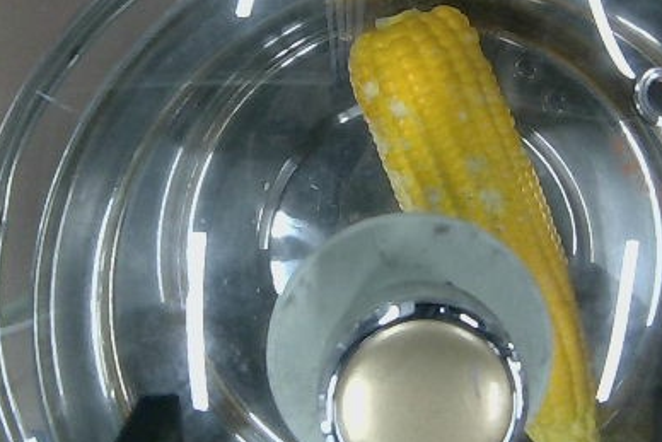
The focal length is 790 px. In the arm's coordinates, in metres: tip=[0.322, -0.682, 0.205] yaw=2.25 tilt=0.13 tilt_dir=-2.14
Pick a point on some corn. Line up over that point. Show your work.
Corn: pixel (427, 89)
Where the gripper would land: (410, 399)
Offset right in the picture ≈ 0.009 m
Offset up in the picture ≈ 0.070 m
Picture right, in the arm's axes = (cos(yaw), sin(yaw)) = (cos(2.25), sin(2.25)) = (-0.628, 0.778)
Picture up, in the arm's axes = (-sin(yaw), cos(yaw)) = (-0.778, -0.628)
Move = offset right × picture right + offset up × picture up = 0.009 × (-0.628, 0.778) + 0.070 × (-0.778, -0.628) = (-0.060, -0.037) m
Target = tip + move = (0.322, -0.682) + (-0.060, -0.037) = (0.262, -0.719) m
Distance to move = √((-0.060)² + (-0.037)²) = 0.070 m
Lined up to begin with (within 0.02 m)? 0.070 ≥ 0.02, so no
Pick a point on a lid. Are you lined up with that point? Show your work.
Lid: pixel (104, 226)
Where the gripper would land: (410, 399)
Offset right in the picture ≈ -0.091 m
Offset up in the picture ≈ 0.029 m
Picture right, in the arm's axes = (cos(yaw), sin(yaw)) = (cos(2.25), sin(2.25)) = (-0.628, 0.778)
Picture up, in the arm's axes = (-sin(yaw), cos(yaw)) = (-0.778, -0.628)
Move = offset right × picture right + offset up × picture up = -0.091 × (-0.628, 0.778) + 0.029 × (-0.778, -0.628) = (0.035, -0.089) m
Target = tip + move = (0.322, -0.682) + (0.035, -0.089) = (0.357, -0.771) m
Distance to move = √(0.035² + (-0.089)²) = 0.096 m
Lined up (within 0.02 m)? 0.096 ≥ 0.02, so no
